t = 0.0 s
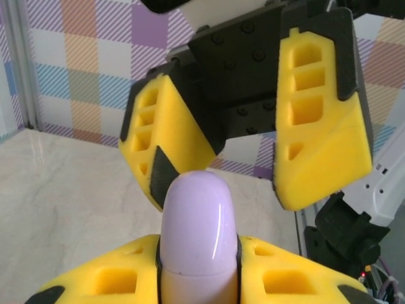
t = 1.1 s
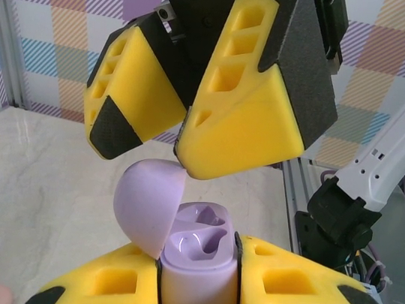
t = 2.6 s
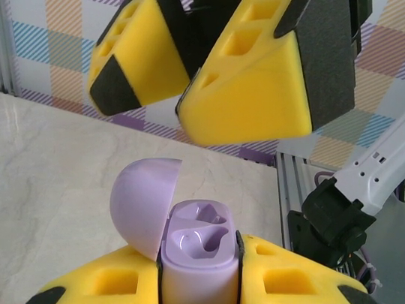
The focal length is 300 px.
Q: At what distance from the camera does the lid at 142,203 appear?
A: About 6.9 centimetres
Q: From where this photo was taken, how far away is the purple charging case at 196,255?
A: About 7.6 centimetres
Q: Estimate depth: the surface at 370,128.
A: About 69.6 centimetres
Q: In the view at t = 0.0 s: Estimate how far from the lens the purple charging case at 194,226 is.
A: About 7.0 centimetres
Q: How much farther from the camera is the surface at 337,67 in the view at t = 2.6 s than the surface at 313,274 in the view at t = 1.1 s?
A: 3.0 centimetres
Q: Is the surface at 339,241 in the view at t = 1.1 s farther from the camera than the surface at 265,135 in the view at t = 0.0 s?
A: Nope
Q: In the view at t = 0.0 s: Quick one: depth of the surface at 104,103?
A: About 78.8 centimetres
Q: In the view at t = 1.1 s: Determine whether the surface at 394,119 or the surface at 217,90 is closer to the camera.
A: The surface at 217,90
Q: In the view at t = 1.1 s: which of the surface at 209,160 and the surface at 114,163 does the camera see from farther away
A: The surface at 114,163
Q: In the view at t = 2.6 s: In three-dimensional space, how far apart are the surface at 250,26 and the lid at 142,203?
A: About 5.9 centimetres
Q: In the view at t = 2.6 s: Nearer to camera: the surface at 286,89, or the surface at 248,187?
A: The surface at 286,89
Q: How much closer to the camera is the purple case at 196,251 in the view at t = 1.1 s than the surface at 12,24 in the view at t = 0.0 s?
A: 60.9 centimetres
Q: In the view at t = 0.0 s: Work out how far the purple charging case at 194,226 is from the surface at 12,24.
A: About 83.2 centimetres
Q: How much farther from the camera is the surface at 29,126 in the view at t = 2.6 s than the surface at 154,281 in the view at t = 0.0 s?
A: 57.0 centimetres
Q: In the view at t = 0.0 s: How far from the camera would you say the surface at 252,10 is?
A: About 13.9 centimetres
